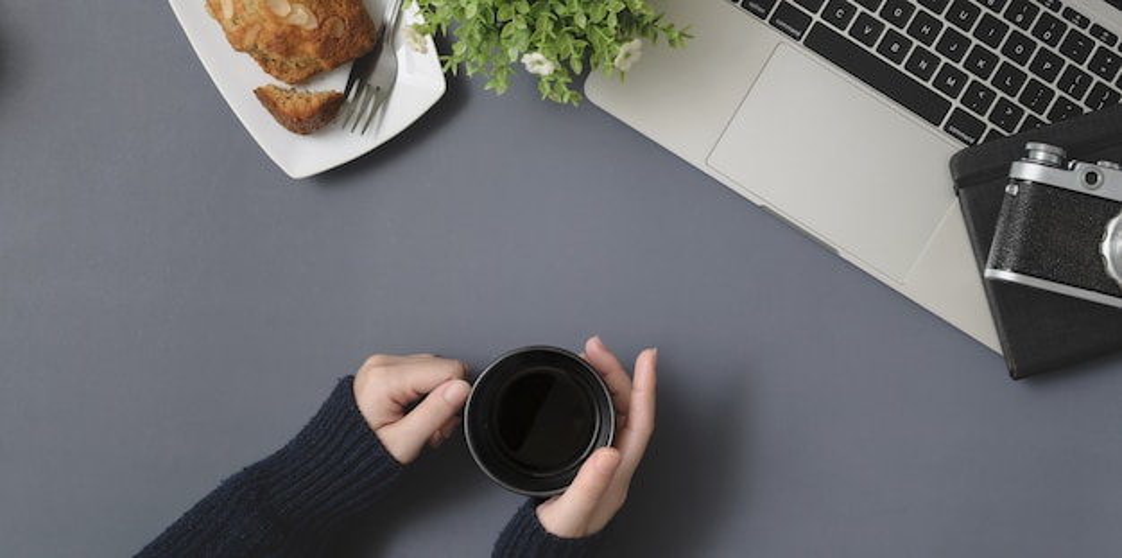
The laptop key at <877, 74> vs the laptop trackpad at <837, 162>: which is larger in real life?
Options: the laptop trackpad | the laptop key
Answer:
the laptop trackpad
